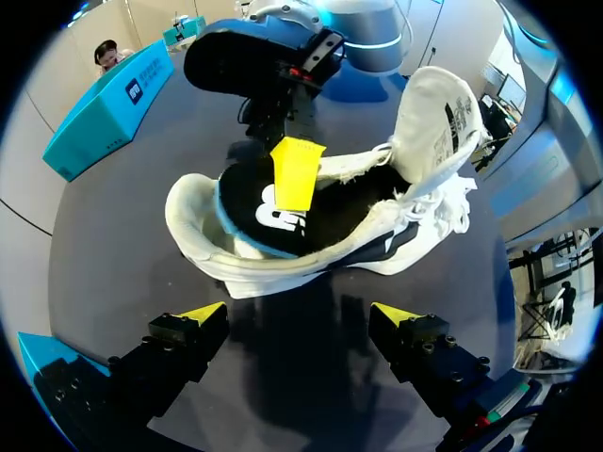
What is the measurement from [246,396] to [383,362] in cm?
14.4

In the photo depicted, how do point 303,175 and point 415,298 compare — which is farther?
point 415,298

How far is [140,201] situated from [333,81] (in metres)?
0.403

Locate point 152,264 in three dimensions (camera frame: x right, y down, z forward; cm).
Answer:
(-17.6, 4.0, 18.7)

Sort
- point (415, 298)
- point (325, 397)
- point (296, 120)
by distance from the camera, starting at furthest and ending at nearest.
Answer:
point (415, 298) > point (325, 397) > point (296, 120)

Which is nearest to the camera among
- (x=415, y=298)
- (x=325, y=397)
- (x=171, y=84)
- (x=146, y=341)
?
(x=146, y=341)

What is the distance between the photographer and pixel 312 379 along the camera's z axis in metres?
0.153

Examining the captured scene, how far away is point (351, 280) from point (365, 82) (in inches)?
15.70

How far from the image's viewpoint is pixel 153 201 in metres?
0.215

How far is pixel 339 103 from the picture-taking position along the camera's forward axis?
0.935 feet

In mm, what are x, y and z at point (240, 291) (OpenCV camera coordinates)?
(-53, 55, 168)

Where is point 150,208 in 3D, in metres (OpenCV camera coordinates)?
(-0.201, -0.029, 0.212)

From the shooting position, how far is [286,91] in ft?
0.354

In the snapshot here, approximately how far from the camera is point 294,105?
0.101m

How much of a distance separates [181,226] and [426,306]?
236 millimetres

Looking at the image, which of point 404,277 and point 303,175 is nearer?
point 303,175

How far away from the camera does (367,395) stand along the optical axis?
5.68 inches

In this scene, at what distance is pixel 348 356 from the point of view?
0.161 metres

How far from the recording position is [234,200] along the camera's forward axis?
9.8cm

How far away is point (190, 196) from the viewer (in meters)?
0.098
